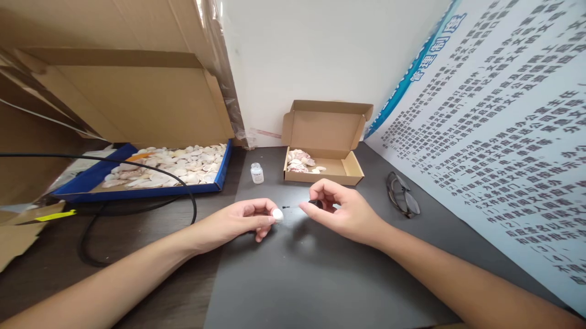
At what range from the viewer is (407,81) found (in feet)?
1.136

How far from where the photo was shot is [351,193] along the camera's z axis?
18.5cm

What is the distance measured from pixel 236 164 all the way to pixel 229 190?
3.94 inches

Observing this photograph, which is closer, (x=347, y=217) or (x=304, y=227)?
(x=347, y=217)

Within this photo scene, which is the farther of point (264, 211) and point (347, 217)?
point (264, 211)

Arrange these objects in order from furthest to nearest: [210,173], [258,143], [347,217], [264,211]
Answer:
[258,143] > [210,173] > [264,211] > [347,217]

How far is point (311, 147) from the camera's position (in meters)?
0.395

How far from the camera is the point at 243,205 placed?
8.33 inches

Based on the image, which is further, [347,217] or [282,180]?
[282,180]

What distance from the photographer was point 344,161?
1.326ft

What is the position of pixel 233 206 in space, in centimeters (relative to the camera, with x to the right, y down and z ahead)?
(-7.9, 8.4, 20.7)

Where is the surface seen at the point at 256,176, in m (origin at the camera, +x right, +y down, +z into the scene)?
(-0.068, 0.037, 0.301)

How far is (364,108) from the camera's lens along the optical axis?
1.012ft

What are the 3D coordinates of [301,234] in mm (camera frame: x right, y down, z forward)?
(20, 156, 236)

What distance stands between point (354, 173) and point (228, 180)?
12.09 inches

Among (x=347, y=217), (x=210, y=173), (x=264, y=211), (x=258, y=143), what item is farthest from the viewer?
(x=258, y=143)

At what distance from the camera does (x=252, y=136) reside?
15.89 inches

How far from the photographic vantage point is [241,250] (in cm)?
21.4

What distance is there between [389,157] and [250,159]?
0.398m

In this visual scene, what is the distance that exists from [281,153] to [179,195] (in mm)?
275

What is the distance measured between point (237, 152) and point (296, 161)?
0.624 feet

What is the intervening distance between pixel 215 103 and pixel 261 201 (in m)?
0.308

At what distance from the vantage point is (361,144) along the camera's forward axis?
20.52 inches
